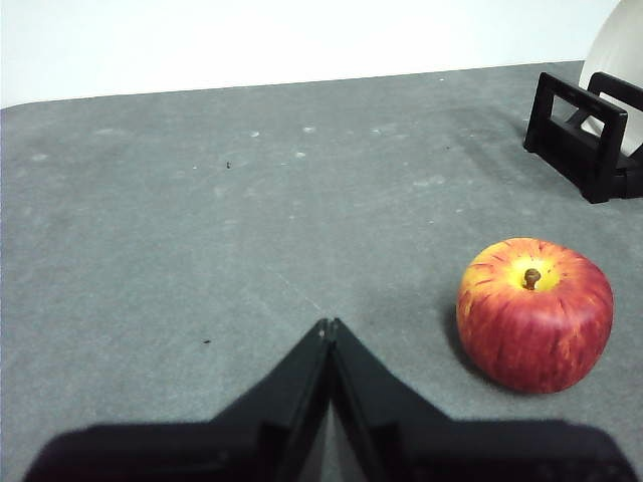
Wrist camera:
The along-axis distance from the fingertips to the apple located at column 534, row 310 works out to 7.7 cm.
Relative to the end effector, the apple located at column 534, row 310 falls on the right.
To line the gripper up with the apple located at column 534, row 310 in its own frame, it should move 9.2 cm to the right and 3.0 cm down.
